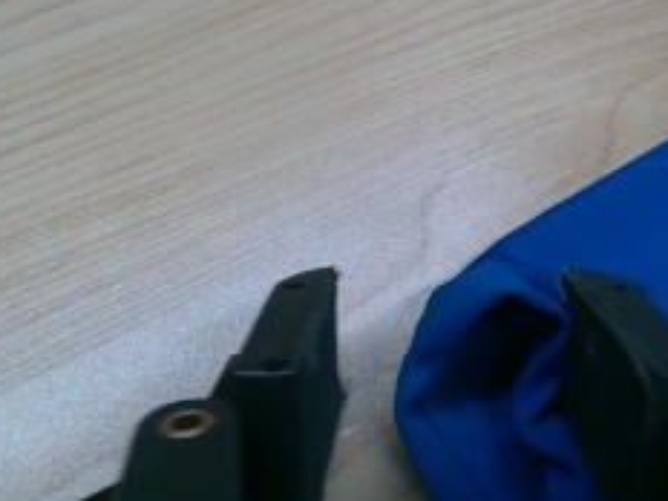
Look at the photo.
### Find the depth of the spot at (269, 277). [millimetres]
About 118 mm.

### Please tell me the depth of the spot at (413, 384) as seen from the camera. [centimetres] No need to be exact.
The spot at (413, 384) sits about 9 cm away.

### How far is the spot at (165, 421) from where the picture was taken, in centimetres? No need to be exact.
7 cm, roughly.

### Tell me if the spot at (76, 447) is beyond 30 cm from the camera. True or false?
False.

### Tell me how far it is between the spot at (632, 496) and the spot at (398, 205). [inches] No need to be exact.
About 3 in apart.

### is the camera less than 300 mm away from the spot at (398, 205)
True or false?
True.

